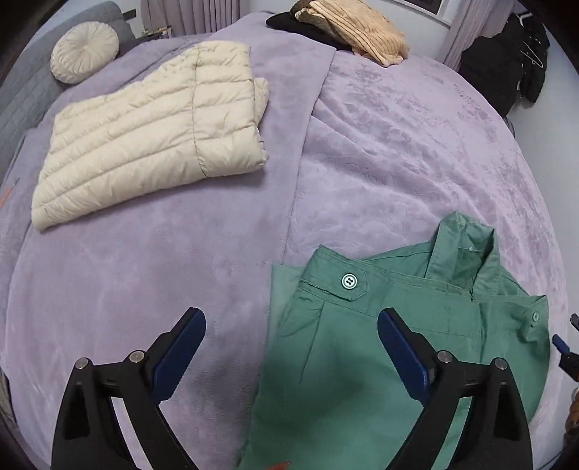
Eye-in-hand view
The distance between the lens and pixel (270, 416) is 162 millimetres.
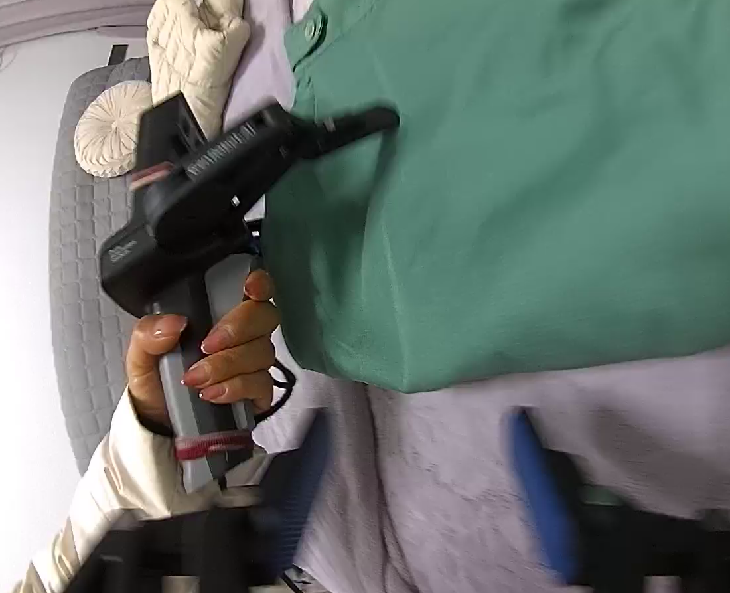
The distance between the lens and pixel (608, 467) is 132 millimetres.
